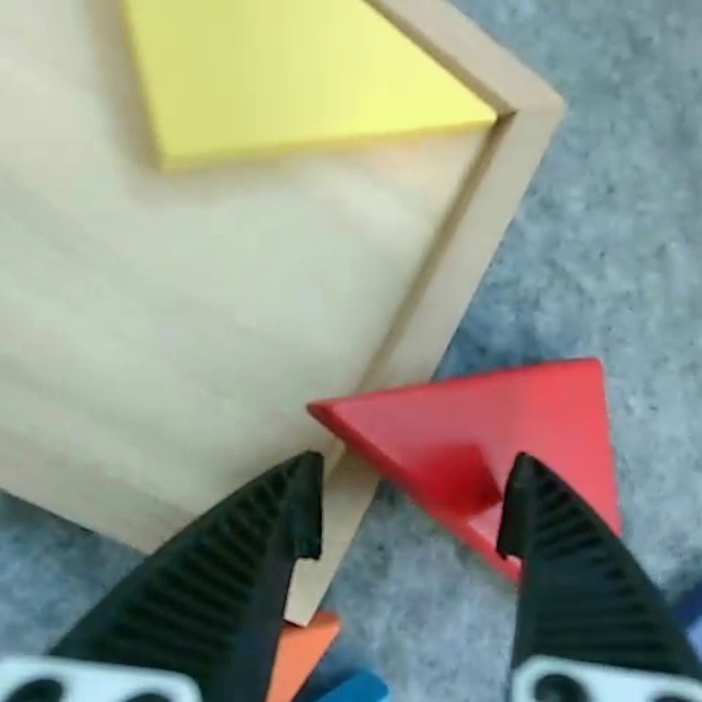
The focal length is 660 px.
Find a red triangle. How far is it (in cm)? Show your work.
Pixel: (497, 430)
Edges: (455, 379), (487, 562)
Size in the image = sqrt((487 - 455)**2 + (562 - 379)**2) = 186 px
True size ~ 3.7 cm
Depth = focal length * true size / size in the image = 660 * 3.7 / 186 = 13.1 cm
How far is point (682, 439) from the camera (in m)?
0.160
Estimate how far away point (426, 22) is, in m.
0.132
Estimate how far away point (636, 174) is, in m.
0.160
